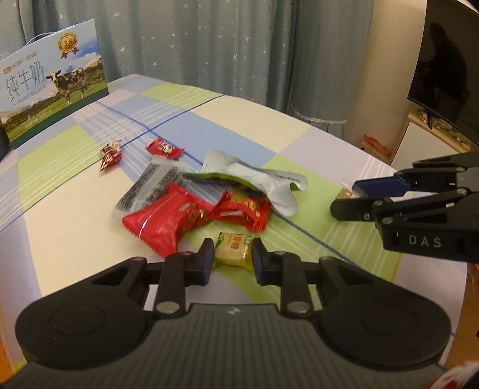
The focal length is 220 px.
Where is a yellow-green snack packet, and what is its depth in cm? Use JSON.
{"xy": [232, 253], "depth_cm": 15.1}
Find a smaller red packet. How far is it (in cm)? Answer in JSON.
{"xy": [242, 209], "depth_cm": 18.1}
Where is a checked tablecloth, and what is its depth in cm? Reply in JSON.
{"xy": [75, 227], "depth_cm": 18.2}
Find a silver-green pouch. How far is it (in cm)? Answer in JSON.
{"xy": [254, 179], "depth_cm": 19.5}
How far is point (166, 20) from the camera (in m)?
0.596
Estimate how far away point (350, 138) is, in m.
1.404
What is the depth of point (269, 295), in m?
0.145
